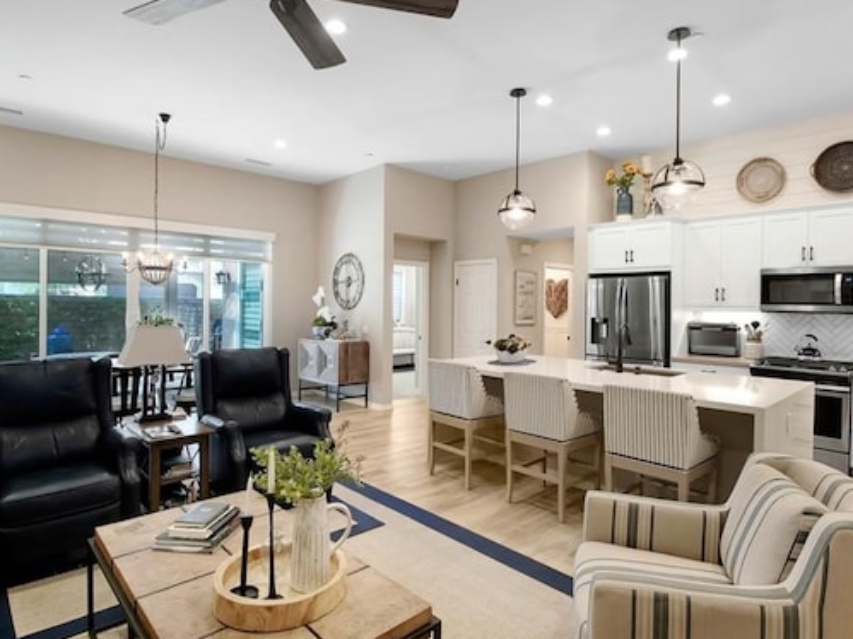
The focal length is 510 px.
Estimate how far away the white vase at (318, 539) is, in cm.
164.6
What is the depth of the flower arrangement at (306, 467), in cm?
164.4
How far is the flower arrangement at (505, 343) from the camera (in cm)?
432.0
